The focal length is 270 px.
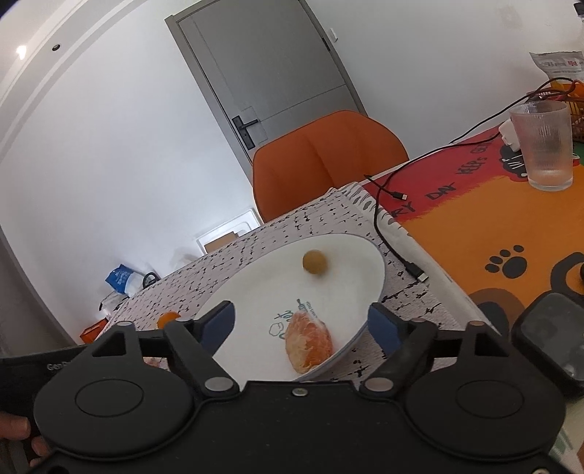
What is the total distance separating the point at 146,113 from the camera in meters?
1.476

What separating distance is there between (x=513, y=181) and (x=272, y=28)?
173.3cm

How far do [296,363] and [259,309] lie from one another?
4.47 inches

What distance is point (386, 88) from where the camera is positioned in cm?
115.1

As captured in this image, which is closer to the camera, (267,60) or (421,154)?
(421,154)

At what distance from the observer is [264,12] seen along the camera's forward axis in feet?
4.265

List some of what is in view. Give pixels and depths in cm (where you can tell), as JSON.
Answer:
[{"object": "glass", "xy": [542, 149]}, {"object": "peeled orange", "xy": [308, 341], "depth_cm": 18.6}, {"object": "plate", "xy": [256, 292], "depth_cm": 30.6}, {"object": "brown fruit", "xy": [314, 261], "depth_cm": 28.5}, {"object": "orange mat", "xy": [493, 226], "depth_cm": 23.5}]

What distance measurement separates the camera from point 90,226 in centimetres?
169.8

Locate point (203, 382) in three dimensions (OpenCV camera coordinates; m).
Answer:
(-0.023, 0.034, 0.056)

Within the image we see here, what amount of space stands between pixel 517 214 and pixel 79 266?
268.0cm

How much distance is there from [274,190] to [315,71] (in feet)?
3.925

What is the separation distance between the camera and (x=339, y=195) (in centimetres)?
50.6

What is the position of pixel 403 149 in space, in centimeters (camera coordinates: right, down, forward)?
(31.0, -27.3, 74.1)

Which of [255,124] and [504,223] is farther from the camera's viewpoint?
[255,124]

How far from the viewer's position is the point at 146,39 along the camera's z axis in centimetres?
126.1

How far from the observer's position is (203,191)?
1.721 metres

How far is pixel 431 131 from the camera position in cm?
99.3

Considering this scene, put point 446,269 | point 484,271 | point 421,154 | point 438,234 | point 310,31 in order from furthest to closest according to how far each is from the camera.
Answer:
1. point 310,31
2. point 421,154
3. point 438,234
4. point 446,269
5. point 484,271
